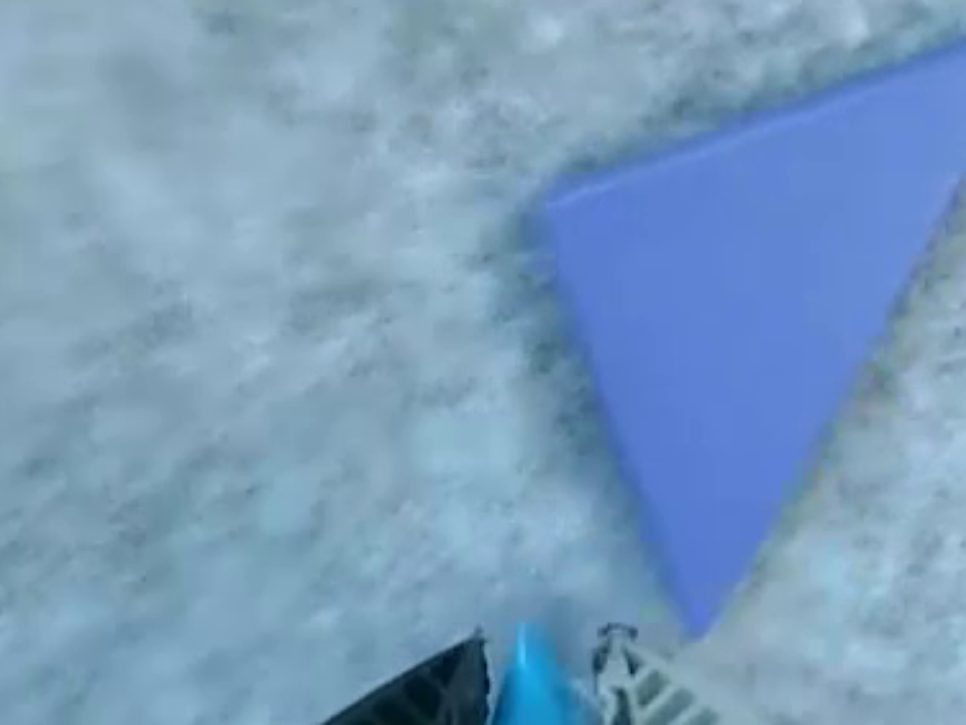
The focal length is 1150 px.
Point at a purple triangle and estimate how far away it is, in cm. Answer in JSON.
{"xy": [736, 267], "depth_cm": 10.3}
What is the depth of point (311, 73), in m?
0.10
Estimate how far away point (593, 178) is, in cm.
10.3
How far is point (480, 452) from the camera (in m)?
0.12
